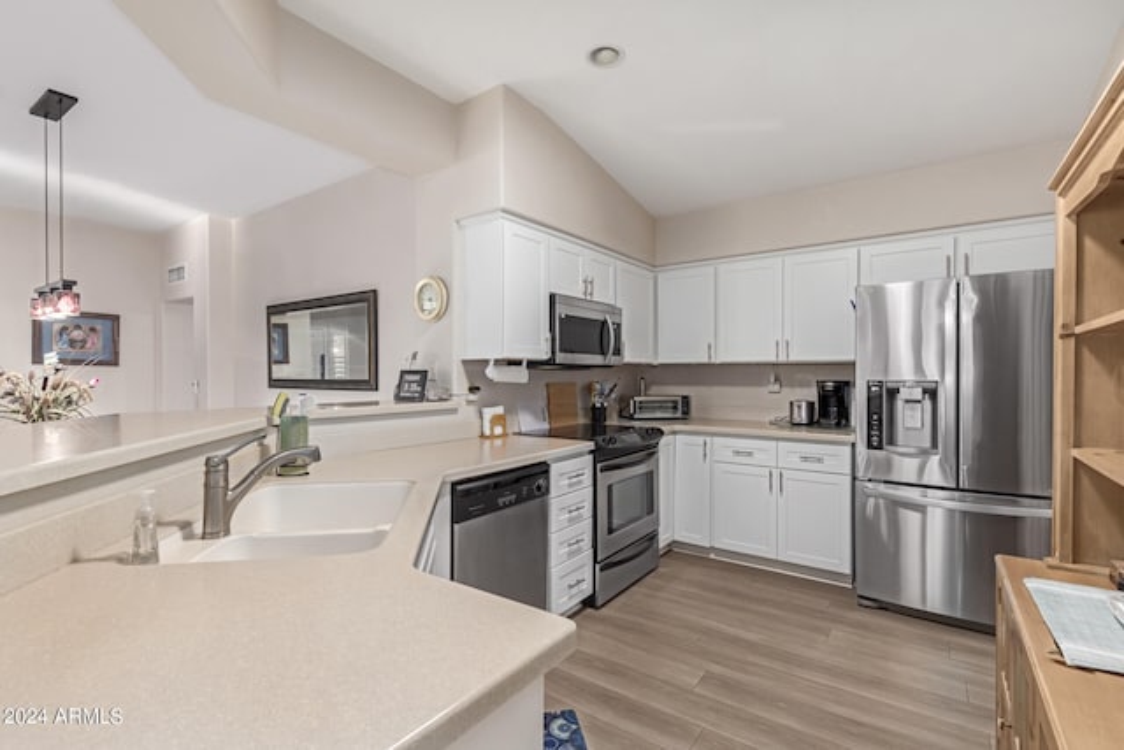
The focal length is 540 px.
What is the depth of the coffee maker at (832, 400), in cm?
377.3
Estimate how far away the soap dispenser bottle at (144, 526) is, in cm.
104.0
